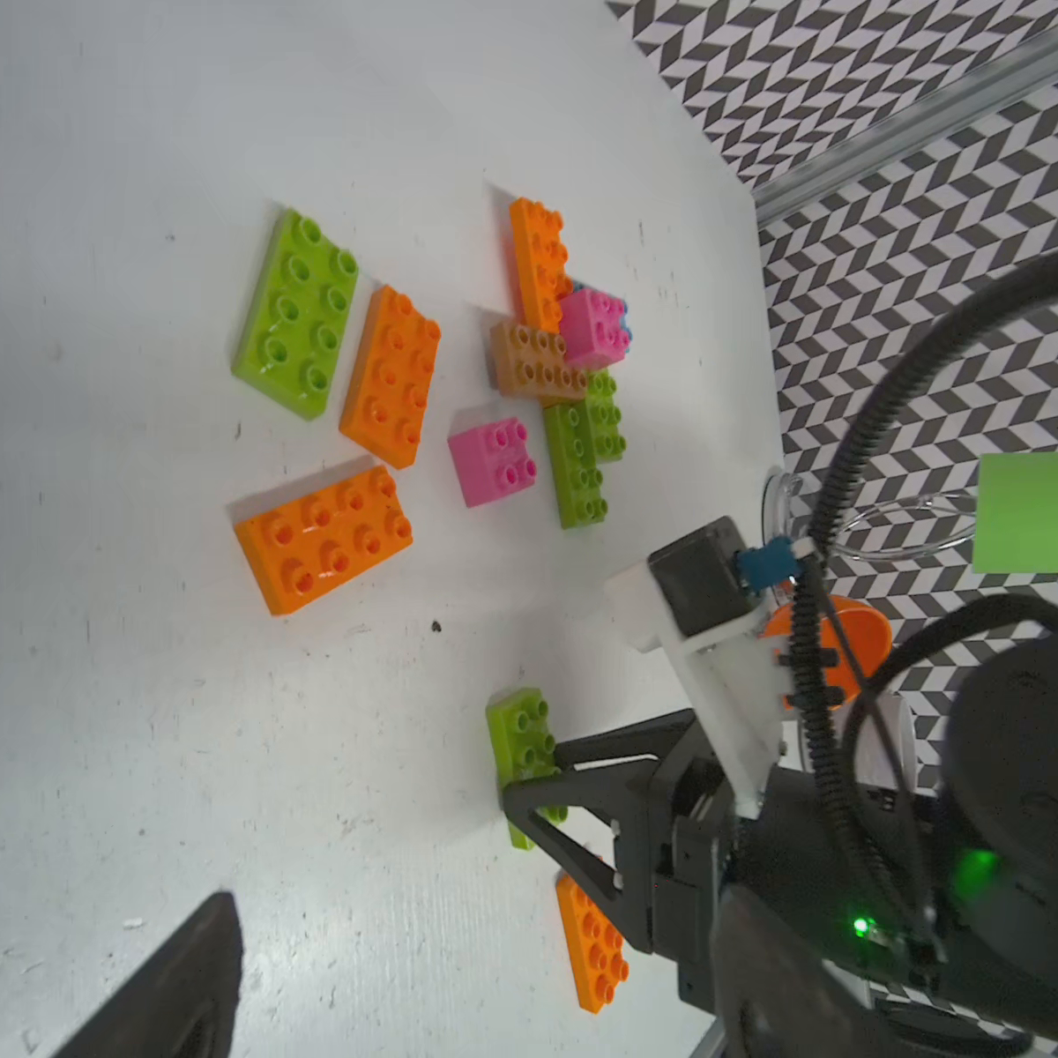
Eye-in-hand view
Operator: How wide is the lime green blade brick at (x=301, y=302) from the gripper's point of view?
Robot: Around 35 mm, I'd say.
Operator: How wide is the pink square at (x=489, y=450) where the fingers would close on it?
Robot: Around 36 mm, I'd say.
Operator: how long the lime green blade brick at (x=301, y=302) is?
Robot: Maybe 66 mm.
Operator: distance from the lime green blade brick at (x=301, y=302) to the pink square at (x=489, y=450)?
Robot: roughly 97 mm
